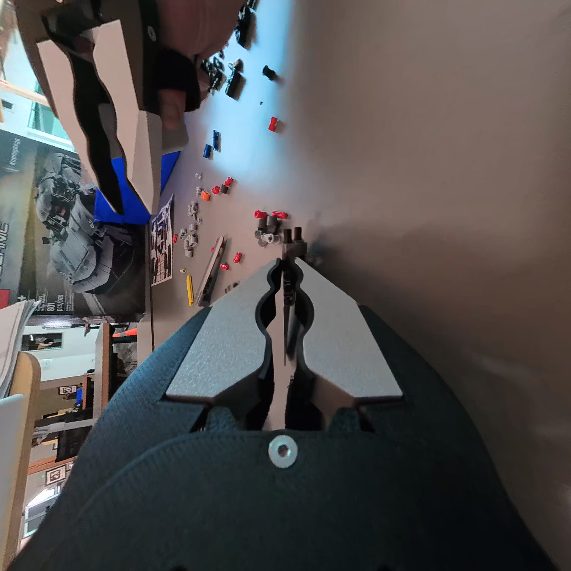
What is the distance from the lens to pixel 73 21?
140 mm

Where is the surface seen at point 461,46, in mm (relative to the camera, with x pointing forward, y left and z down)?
(102, -75, -102)

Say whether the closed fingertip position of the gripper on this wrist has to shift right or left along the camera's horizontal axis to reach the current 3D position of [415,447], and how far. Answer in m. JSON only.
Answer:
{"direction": "right", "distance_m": 0.029}

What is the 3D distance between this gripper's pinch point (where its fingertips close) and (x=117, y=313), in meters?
0.526

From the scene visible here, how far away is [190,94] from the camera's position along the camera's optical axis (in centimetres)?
17.3

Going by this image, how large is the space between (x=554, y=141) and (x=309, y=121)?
13.5 cm

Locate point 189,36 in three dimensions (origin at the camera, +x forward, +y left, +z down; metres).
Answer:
(0.156, 0.063, -0.162)

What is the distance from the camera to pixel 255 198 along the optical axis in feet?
0.720

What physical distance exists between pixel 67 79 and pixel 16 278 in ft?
1.543

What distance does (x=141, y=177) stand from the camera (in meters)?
0.162

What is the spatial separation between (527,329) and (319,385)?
0.076 metres

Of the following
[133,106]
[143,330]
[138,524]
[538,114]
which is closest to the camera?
[138,524]

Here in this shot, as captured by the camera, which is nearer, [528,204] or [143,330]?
[528,204]

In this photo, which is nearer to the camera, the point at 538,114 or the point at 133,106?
the point at 538,114

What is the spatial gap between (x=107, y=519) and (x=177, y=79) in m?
0.217

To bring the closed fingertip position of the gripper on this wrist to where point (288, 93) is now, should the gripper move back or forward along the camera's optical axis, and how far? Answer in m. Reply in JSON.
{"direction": "forward", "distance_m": 0.039}

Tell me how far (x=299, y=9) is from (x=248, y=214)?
15.9 centimetres

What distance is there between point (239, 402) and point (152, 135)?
0.170m

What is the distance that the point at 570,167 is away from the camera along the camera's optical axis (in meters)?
0.077

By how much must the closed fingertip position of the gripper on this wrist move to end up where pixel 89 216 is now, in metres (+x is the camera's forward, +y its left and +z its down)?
(0.386, 0.439, -0.140)

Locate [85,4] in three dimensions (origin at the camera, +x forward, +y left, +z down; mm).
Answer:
(129, 108, -151)

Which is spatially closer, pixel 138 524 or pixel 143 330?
pixel 138 524

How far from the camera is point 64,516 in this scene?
0.044 m

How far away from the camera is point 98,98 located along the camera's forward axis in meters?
0.164

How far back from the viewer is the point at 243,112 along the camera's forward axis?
0.807ft

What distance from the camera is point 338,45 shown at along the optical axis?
153mm

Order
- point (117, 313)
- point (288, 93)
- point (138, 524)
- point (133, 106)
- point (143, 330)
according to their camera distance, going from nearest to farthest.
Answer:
point (138, 524) < point (133, 106) < point (288, 93) < point (117, 313) < point (143, 330)
